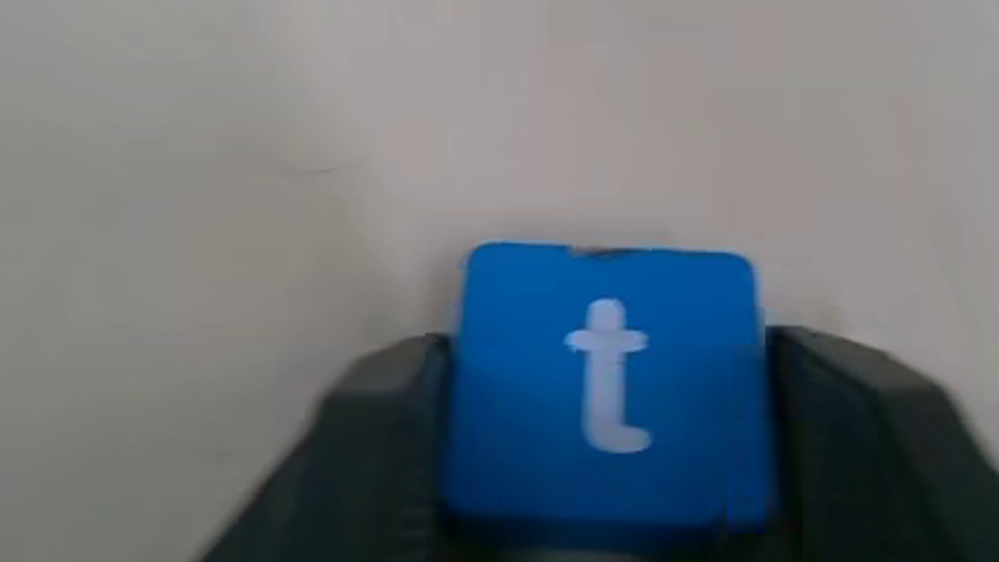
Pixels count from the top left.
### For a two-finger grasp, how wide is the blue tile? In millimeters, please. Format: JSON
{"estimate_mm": 32}

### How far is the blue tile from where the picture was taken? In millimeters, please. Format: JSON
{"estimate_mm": 96}

